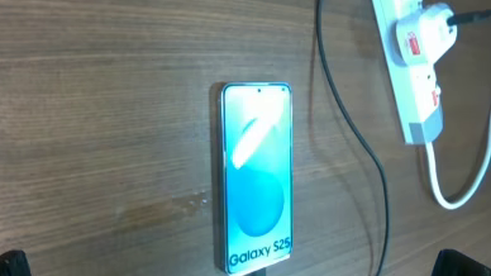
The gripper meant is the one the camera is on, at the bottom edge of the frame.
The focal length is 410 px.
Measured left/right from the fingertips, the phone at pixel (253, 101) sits 1.6 centimeters right.
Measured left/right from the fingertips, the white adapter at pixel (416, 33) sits 17.4 centimeters right.
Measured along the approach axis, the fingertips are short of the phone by 22.2 centimeters.
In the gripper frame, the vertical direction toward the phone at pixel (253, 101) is down.
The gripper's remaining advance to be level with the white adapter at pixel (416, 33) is 31.8 centimeters.
